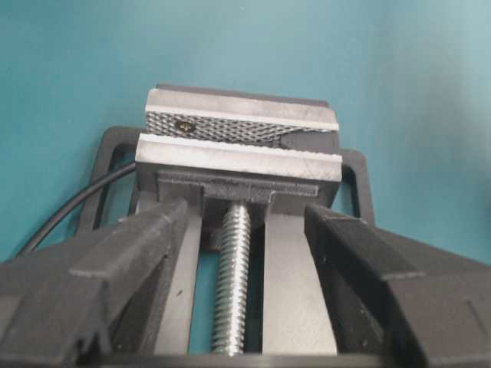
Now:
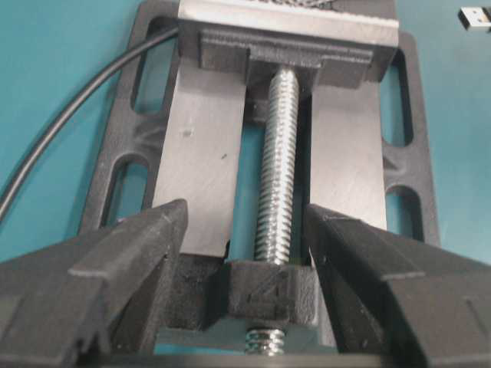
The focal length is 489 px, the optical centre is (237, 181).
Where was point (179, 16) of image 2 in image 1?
[136, 159]
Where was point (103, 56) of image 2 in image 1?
[67, 184]
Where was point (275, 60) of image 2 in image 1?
[227, 197]
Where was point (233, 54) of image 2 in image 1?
[188, 191]
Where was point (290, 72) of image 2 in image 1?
[242, 208]
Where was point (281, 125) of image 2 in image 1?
[233, 263]
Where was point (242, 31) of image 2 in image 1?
[195, 171]
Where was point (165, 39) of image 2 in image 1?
[126, 172]
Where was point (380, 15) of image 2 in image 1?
[325, 151]
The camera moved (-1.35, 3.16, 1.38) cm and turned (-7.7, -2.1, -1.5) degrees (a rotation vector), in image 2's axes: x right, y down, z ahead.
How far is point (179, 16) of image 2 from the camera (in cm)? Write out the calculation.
In image 1: (136, 159)
Lens distortion: small
Corrected for the turn = (136, 159) rotated by (7.7, 2.1, 1.5) degrees = (155, 90)
Shift in y = 90 - 16 = 74 px
Pixels from centre = 90 - 181 = -91 px
Depth = (focal length × move down - pixels from centre × move ahead) / shift = (489 × 3.16 - (-91) × 1.38) / 74 = (1545.24 - (-125.58)) / 74 = 1670.82 / 74 = 22.6 cm
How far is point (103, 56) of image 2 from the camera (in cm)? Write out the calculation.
In image 1: (67, 184)
Lens distortion: small
Corrected for the turn = (67, 184) rotated by (7.7, 2.1, 1.5) degrees = (86, 114)
Shift in y = 114 - 56 = 58 px
Pixels from centre = 114 - 181 = -67 px
Depth = (focal length × move down - pixels from centre × move ahead) / shift = (489 × 3.16 - (-67) × 1.38) / 58 = (1545.24 - (-92.46)) / 58 = 1637.7 / 58 = 28.2 cm
